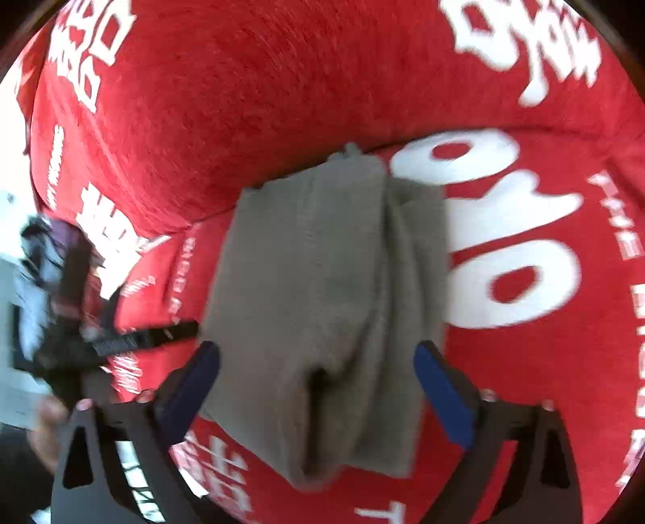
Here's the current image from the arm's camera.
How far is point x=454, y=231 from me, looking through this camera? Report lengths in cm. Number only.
18.0
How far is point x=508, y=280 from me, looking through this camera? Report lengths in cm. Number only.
14.6
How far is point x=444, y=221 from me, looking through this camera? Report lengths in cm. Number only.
18.5
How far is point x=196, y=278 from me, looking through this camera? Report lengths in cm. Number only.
38.1
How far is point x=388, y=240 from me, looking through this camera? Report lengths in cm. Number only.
19.9
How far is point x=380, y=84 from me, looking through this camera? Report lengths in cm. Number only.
18.0
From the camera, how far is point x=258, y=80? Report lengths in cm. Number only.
18.4
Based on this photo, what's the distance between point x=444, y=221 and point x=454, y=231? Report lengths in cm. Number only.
1.3
